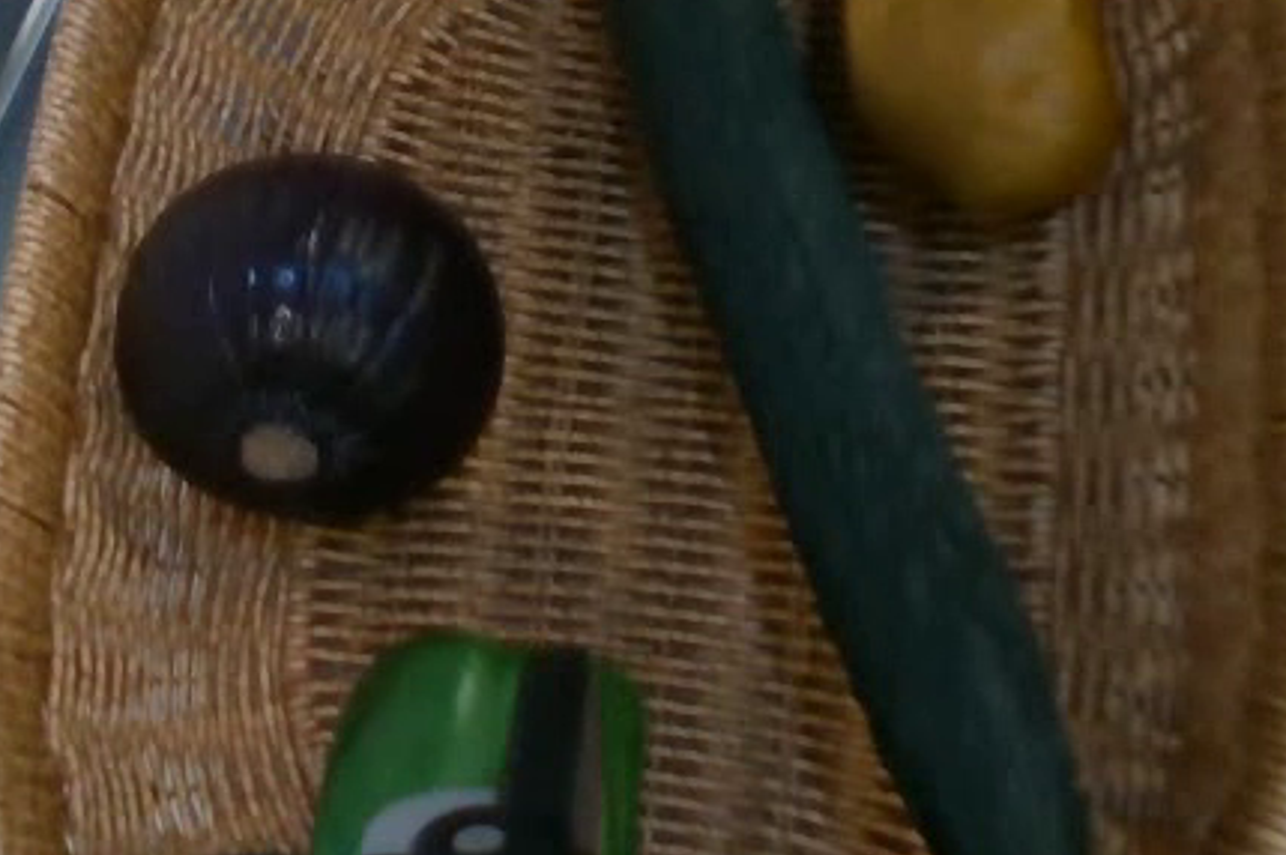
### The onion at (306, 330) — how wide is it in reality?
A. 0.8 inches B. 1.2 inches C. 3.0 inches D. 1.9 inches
C.

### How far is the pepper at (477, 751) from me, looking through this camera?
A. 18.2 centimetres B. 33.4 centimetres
B.

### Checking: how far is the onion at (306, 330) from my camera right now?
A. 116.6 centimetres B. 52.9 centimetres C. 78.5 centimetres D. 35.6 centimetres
D.

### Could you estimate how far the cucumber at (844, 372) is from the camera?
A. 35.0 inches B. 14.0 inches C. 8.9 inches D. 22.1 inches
B.

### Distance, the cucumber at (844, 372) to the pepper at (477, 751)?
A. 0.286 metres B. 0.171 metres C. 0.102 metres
C.

